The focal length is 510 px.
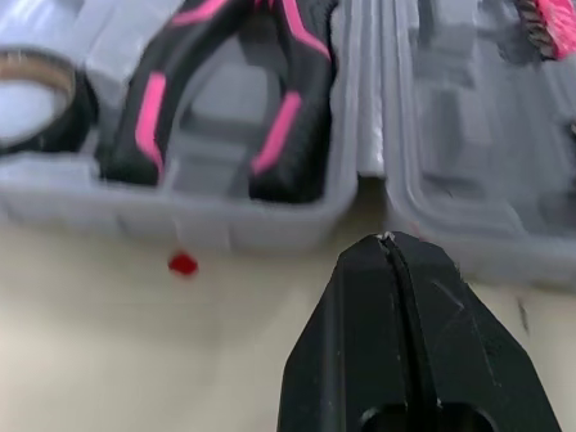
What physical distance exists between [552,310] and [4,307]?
13.2cm

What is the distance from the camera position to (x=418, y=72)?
168 mm

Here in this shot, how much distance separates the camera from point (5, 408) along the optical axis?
4.26 inches

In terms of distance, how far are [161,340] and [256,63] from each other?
0.087 meters

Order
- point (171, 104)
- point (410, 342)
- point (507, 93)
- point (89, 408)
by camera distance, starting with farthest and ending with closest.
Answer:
point (507, 93)
point (171, 104)
point (89, 408)
point (410, 342)

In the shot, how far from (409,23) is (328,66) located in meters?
0.043

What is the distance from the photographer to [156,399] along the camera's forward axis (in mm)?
110

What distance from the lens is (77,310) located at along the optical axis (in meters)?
0.120

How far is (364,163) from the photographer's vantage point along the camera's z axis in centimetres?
12.4

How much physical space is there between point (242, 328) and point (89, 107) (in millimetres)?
71

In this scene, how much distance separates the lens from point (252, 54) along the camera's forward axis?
16.1cm

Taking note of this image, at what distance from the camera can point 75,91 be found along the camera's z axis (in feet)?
0.446

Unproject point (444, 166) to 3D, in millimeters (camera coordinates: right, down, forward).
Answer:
(46, -14, 144)

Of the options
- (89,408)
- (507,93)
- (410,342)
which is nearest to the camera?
(410,342)

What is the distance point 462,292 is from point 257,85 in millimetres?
101

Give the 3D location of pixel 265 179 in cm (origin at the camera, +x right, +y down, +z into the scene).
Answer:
(-0.5, -0.9, 11.9)

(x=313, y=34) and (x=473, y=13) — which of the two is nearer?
(x=313, y=34)

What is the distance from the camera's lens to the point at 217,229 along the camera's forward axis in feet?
0.387

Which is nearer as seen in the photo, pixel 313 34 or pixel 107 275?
pixel 107 275

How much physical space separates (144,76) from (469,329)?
108 mm

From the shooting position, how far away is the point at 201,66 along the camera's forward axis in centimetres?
15.3

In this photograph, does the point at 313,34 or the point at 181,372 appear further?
the point at 313,34

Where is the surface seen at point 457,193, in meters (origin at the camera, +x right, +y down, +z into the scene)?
(0.048, -0.006, 0.138)
